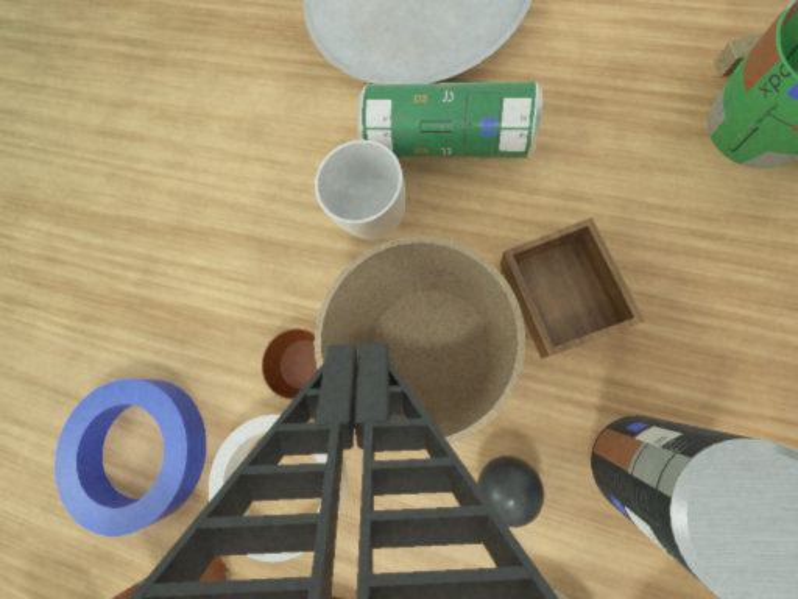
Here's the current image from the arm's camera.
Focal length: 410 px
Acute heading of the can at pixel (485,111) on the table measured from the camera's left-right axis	6 degrees
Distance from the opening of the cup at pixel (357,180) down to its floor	46 millimeters
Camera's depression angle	76 degrees
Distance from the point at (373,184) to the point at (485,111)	106 millimeters
